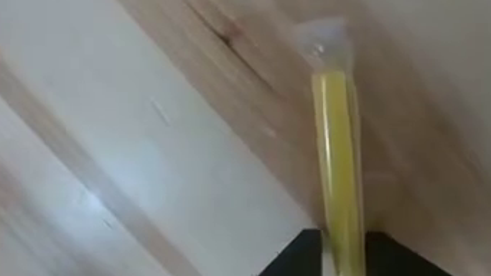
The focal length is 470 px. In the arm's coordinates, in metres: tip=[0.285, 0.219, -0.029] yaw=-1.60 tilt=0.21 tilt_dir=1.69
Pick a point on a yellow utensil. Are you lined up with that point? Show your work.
Yellow utensil: pixel (336, 154)
Spot straight below the gripper: (347, 248)
Offset right in the image ≈ -0.001 m
Offset up in the image ≈ 0.028 m
Image right, in the arm's axes = (cos(yaw), sin(yaw)) = (cos(-1.60), sin(-1.60)) = (-0.029, -1.000)
Image up, in the arm's axes = (-sin(yaw), cos(yaw)) = (1.000, -0.029)
Move = offset right × image right + offset up × image up = -0.001 × (-0.029, -1.000) + 0.028 × (1.000, -0.029) = (0.028, 0.000) m
New position = tip + move = (0.285, 0.219) + (0.028, 0.000) = (0.313, 0.219) m
Distance to move = √(0.028² + 0.000²) = 0.028 m
Lined up (within 0.02 m)? 0.028 ≥ 0.02, so no
